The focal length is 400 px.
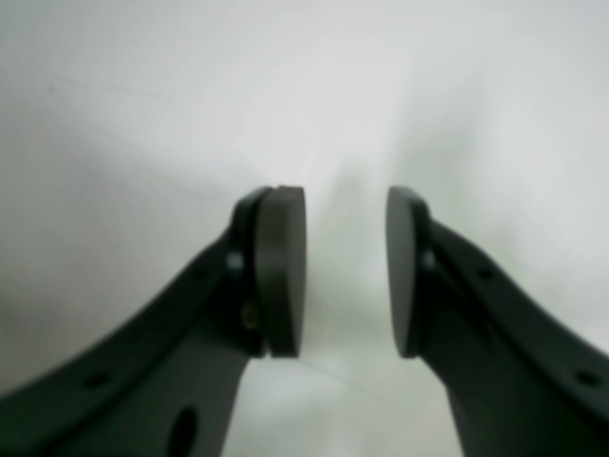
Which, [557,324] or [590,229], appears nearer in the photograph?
[557,324]

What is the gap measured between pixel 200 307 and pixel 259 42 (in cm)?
22.7

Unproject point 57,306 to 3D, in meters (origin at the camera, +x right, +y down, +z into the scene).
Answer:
(-0.133, 0.042, 0.230)

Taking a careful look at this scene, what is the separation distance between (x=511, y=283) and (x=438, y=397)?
0.13 metres

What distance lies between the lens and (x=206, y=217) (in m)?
0.23

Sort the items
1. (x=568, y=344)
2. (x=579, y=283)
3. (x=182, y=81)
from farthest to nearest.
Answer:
(x=182, y=81) > (x=579, y=283) > (x=568, y=344)

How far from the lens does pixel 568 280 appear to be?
0.611 feet

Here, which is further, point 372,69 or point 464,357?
point 372,69

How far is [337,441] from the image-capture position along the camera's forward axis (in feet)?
0.60

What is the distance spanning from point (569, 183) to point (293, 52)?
178 mm

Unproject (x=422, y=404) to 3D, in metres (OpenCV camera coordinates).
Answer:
(0.055, 0.082, 0.182)

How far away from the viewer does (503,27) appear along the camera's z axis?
236mm

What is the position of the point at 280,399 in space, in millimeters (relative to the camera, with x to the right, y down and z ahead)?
(-11, 82, 195)

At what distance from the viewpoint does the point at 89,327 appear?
0.22 m

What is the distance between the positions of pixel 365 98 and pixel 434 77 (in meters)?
0.04

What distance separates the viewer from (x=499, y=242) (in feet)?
0.65

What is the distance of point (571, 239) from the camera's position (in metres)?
0.19

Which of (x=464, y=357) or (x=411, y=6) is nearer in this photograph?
(x=464, y=357)

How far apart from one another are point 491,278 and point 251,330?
5.6 cm

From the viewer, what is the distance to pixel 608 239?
7.42 inches

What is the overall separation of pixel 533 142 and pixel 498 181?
0.103ft

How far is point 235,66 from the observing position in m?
0.26

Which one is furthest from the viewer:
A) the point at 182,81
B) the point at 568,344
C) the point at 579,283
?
the point at 182,81
